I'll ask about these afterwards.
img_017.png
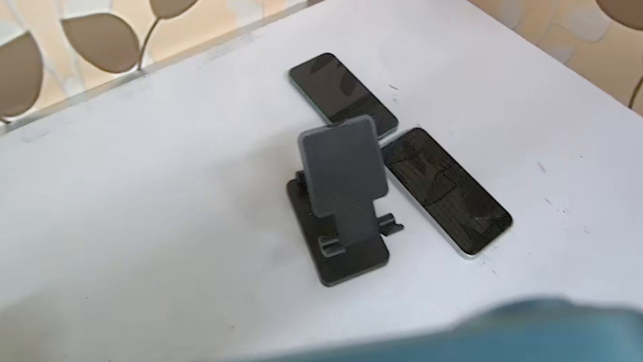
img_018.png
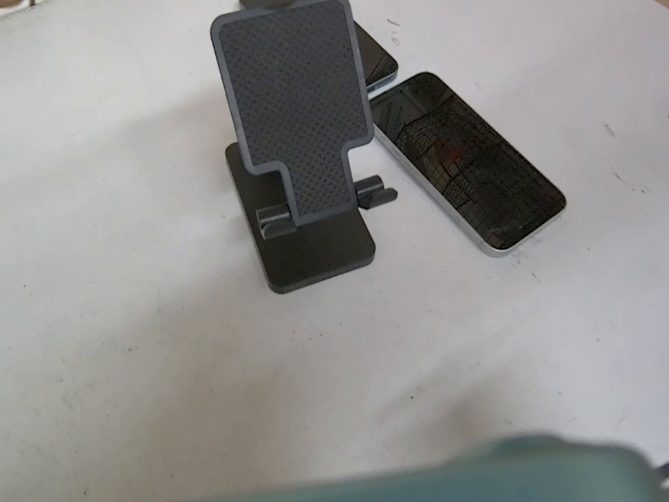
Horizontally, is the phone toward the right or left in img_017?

right

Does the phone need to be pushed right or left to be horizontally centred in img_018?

left

